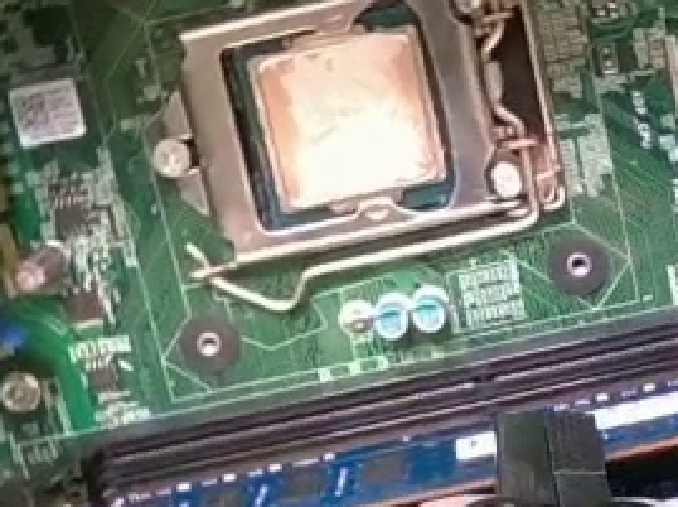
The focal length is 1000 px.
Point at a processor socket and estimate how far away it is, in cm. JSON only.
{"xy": [381, 117], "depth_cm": 18.9}
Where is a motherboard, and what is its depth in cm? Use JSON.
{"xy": [258, 41], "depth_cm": 18.8}
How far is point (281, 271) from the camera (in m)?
0.197
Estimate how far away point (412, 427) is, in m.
0.195
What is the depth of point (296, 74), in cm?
18.8
